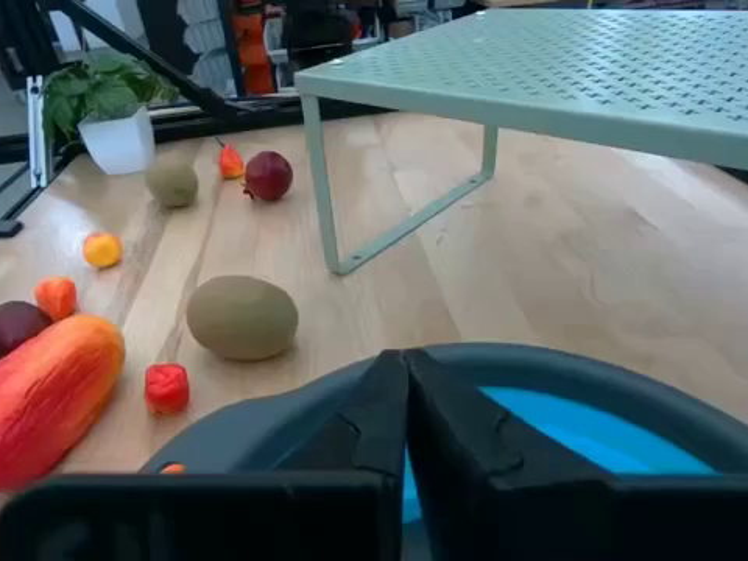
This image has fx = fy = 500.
Input: From the camera, how far is the long orange-red fruit at <25, 412>? (Unit: centimeters)
Output: 24.9 cm
Input: What does the oval brown-green fruit at <240, 309> measure across? (Unit: centimeters)
Output: 6.9 cm
